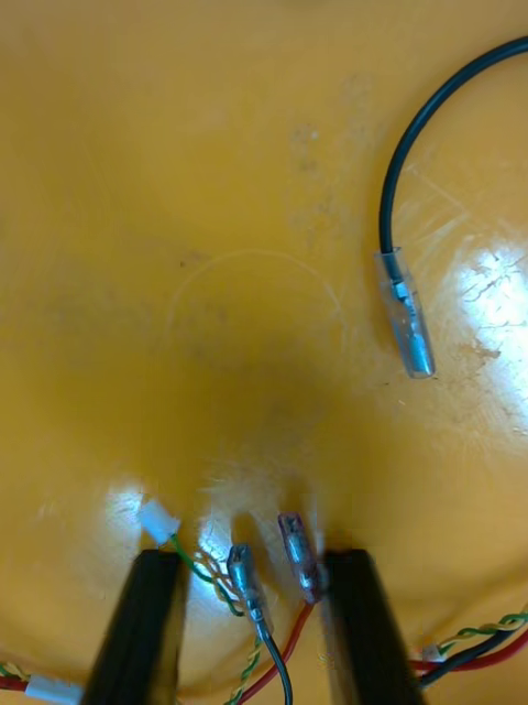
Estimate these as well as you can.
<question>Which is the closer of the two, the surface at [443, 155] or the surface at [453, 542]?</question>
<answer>surface at [443, 155]</answer>
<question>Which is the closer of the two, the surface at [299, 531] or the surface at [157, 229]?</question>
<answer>surface at [157, 229]</answer>
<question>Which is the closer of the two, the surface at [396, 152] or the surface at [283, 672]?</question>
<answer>surface at [396, 152]</answer>
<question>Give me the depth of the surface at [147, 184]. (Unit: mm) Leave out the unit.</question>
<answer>68</answer>
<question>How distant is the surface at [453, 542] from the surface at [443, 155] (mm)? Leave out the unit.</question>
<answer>80</answer>
